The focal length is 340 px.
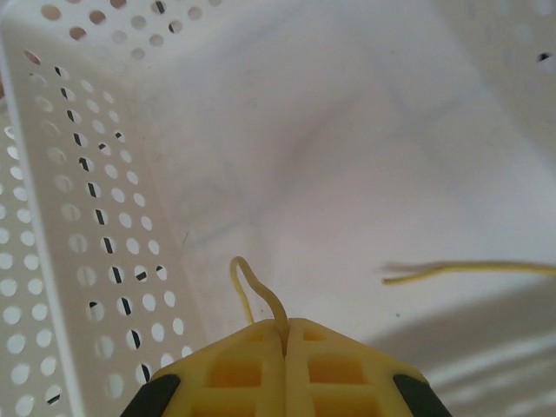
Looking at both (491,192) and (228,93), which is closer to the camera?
(491,192)

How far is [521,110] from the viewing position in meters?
0.16

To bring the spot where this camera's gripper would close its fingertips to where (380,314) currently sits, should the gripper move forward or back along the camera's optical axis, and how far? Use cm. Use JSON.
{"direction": "forward", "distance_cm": 7.2}

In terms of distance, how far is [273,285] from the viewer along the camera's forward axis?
18.4 cm

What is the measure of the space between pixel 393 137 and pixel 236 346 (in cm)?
14.0

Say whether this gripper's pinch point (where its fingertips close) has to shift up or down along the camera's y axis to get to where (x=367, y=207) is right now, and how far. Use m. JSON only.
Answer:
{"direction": "up", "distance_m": 0.037}

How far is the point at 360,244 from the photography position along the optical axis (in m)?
0.17

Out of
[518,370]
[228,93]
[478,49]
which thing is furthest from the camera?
[228,93]

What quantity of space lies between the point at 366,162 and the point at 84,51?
172 millimetres

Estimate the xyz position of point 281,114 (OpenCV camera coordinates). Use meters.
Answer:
(0.002, -0.056, 0.197)

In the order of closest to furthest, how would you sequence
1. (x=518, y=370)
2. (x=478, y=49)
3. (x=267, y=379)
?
1. (x=267, y=379)
2. (x=518, y=370)
3. (x=478, y=49)

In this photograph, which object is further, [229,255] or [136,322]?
[229,255]

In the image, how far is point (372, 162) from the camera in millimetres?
177

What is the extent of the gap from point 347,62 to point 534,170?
0.11 m

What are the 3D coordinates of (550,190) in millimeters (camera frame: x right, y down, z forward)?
(121, -10, 150)

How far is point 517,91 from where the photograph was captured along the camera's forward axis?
0.523 ft

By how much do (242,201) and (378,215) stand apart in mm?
75

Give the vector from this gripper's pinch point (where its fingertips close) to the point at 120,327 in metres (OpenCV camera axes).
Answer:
(-0.068, 0.014, 0.051)

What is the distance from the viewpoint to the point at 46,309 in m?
0.19

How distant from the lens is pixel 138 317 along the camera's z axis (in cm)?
15.5

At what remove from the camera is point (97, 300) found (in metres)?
0.14

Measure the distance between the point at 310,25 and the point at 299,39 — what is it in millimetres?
10

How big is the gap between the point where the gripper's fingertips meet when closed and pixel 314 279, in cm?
8.6

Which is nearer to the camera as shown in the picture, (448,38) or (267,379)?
(267,379)

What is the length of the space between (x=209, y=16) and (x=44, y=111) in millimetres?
108

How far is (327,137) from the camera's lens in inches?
7.35

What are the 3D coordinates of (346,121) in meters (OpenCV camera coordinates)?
(0.037, -0.049, 0.185)
